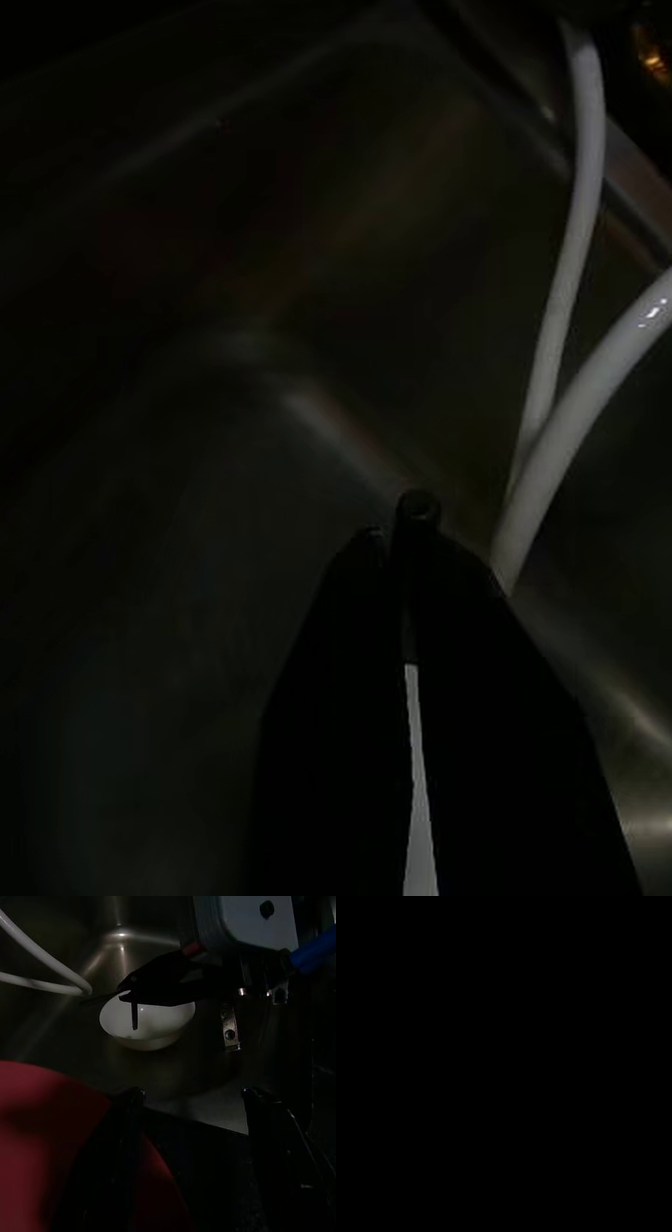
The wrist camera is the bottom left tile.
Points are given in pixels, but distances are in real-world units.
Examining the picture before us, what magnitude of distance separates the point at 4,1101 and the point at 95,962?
0.431m

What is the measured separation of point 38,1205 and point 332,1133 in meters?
0.127

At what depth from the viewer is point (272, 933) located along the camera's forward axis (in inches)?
4.52

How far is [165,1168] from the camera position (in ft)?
0.394

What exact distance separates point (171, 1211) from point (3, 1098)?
9.3 centimetres

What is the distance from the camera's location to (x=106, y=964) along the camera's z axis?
0.511 m

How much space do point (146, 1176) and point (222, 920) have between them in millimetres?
103

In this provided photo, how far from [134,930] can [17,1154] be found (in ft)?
1.692

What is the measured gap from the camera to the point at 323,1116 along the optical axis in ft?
0.424

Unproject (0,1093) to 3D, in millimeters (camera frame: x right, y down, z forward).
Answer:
(-80, 14, 136)

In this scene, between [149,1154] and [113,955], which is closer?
[149,1154]

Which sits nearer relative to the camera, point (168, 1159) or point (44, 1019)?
point (168, 1159)

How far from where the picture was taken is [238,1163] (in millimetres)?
119

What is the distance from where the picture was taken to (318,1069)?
145 mm

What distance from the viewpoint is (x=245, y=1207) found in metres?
0.107

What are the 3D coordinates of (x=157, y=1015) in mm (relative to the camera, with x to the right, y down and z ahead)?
(-14, -66, 391)

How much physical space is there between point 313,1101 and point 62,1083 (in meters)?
0.122

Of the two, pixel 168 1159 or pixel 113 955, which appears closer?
pixel 168 1159

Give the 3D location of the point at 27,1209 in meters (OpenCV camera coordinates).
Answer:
(-0.055, 0.057, 0.112)

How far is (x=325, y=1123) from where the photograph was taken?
0.127 meters

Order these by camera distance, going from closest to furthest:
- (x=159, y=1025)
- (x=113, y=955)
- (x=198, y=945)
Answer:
(x=198, y=945)
(x=159, y=1025)
(x=113, y=955)

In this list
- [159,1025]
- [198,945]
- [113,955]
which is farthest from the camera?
[113,955]

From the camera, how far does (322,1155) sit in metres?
0.069
